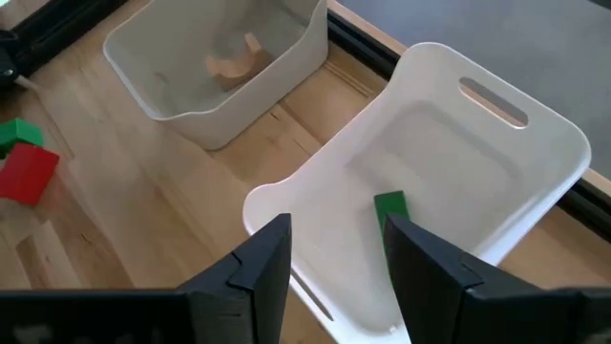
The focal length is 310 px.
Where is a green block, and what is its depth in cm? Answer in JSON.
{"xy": [391, 204], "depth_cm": 25.9}
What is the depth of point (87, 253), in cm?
31.0
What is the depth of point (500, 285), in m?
0.06
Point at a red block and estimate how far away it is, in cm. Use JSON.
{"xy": [26, 173], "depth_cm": 33.1}
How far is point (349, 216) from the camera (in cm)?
27.6
